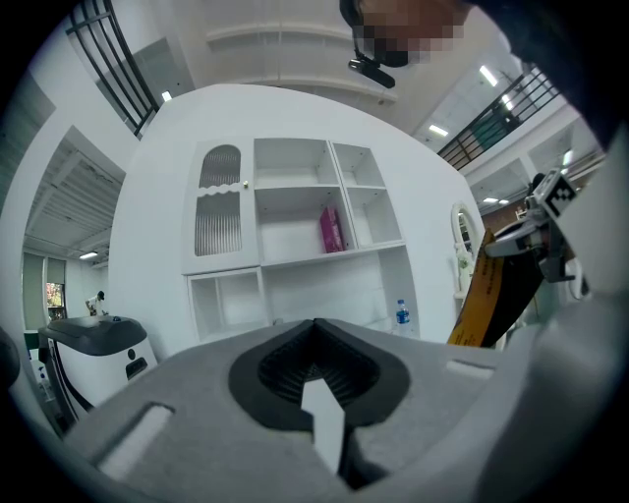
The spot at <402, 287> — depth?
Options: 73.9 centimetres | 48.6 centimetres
73.9 centimetres
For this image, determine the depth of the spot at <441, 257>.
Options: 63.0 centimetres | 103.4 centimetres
103.4 centimetres
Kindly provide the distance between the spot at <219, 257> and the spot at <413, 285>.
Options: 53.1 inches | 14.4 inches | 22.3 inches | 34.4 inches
34.4 inches
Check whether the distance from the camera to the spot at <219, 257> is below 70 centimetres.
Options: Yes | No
Yes
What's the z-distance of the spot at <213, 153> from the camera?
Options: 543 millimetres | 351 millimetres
543 millimetres
